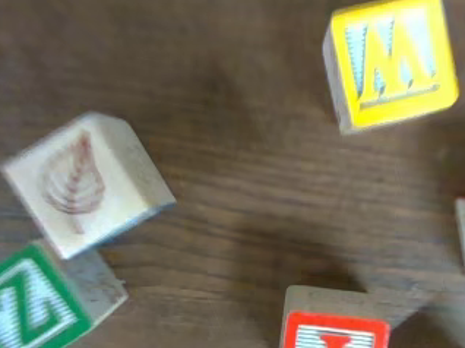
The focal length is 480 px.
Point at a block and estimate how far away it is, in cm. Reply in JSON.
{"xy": [85, 179], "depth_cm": 13.1}
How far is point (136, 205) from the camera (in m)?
0.132
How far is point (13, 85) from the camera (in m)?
0.158
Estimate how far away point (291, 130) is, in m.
0.161
